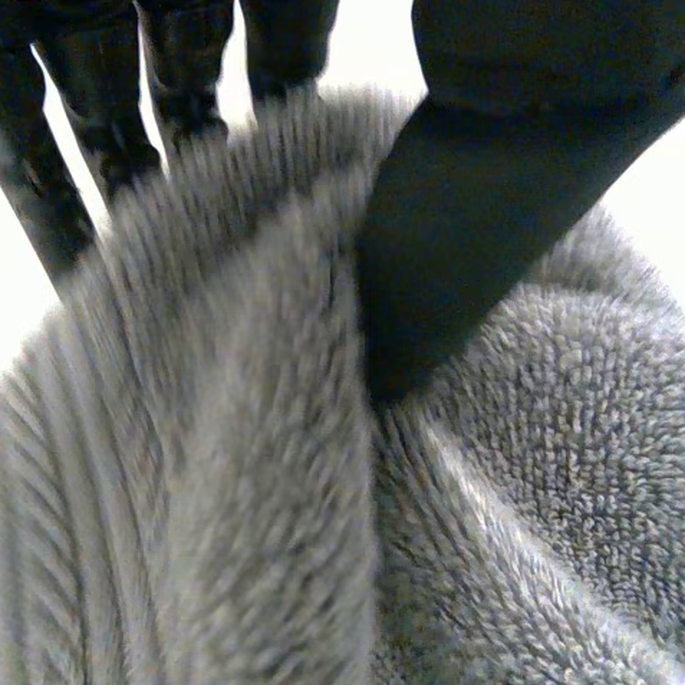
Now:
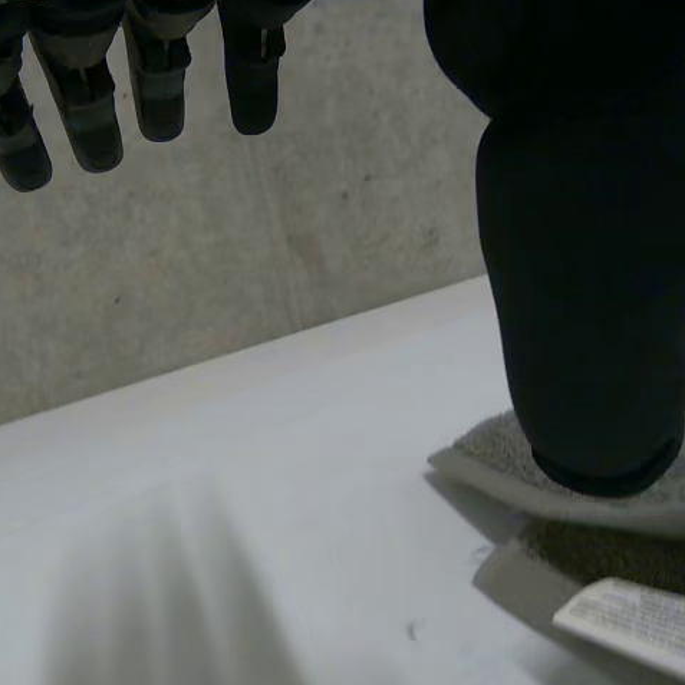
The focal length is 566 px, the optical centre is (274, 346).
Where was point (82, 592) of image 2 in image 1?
out of view
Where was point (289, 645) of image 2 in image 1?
out of view
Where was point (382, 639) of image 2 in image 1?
out of view
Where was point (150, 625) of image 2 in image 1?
out of view
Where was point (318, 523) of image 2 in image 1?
out of view
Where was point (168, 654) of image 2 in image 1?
out of view
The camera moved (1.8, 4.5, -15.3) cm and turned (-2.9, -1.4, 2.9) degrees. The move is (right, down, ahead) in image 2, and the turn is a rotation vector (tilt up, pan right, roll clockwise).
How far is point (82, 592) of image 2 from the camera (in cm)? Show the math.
Same point in image 1: out of view, so can't triangulate
Estimated depth ~ 28.3 cm
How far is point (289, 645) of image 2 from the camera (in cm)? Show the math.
Same point in image 1: out of view, so can't triangulate
Estimated depth ~ 21.7 cm
